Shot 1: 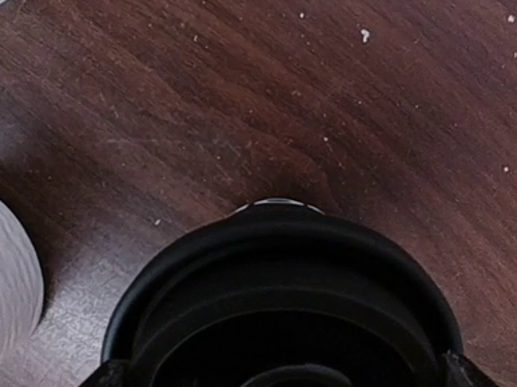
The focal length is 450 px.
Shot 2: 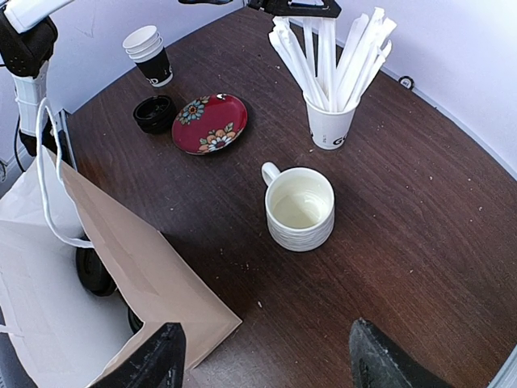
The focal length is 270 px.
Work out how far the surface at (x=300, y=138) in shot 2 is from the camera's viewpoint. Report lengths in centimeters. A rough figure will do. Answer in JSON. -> {"result_cm": 49}
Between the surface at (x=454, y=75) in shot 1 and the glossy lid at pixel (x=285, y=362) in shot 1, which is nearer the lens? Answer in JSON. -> {"result": "glossy lid at pixel (x=285, y=362) in shot 1"}
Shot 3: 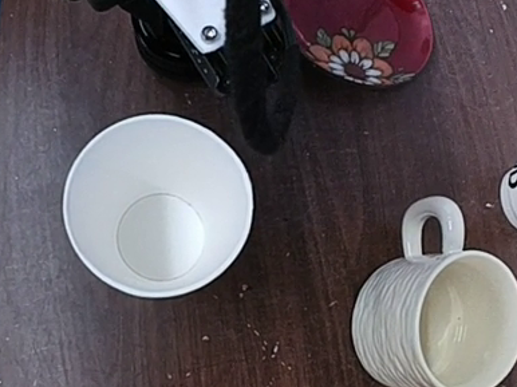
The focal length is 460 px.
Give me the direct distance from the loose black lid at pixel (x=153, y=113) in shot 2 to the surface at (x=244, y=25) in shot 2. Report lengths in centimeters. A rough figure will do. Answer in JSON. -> {"result_cm": 41}
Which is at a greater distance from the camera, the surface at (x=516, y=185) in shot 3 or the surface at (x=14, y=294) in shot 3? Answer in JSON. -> {"result": "surface at (x=516, y=185) in shot 3"}
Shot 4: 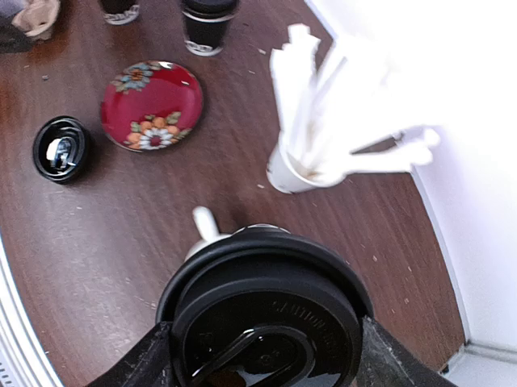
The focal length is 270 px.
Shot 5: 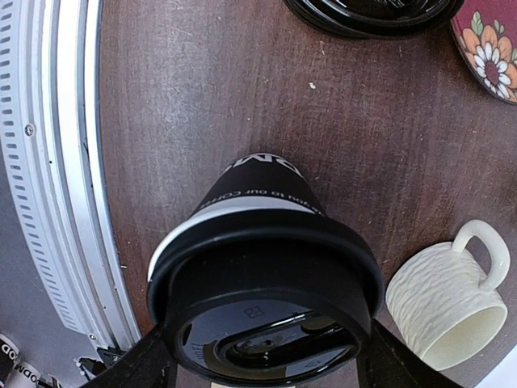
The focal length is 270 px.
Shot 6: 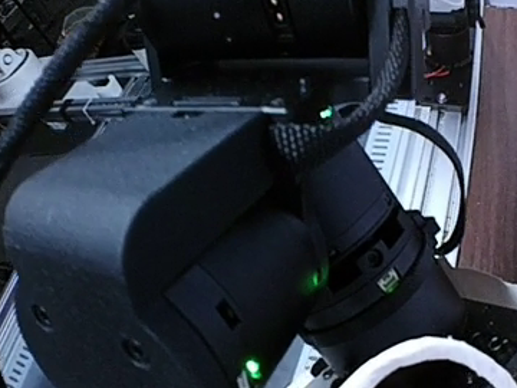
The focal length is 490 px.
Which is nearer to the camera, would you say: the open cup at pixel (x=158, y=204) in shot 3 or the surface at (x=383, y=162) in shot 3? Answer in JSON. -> {"result": "open cup at pixel (x=158, y=204) in shot 3"}
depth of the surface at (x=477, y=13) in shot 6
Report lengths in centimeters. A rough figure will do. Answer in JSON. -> {"result_cm": 53}
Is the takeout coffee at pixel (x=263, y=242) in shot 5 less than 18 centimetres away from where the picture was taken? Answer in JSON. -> {"result": true}
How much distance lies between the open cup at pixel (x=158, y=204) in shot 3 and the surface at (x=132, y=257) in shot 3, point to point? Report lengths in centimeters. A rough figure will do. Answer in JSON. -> {"result_cm": 4}
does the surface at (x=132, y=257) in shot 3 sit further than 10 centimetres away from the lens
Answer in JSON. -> {"result": true}
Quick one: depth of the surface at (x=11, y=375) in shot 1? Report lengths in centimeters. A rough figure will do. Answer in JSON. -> {"result_cm": 24}
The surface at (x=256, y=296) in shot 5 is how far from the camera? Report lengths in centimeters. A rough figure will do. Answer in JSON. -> {"result_cm": 7}
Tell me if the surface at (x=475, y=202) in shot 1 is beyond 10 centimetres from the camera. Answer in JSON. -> {"result": true}
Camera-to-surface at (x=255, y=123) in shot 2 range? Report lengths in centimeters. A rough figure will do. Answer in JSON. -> {"result_cm": 52}
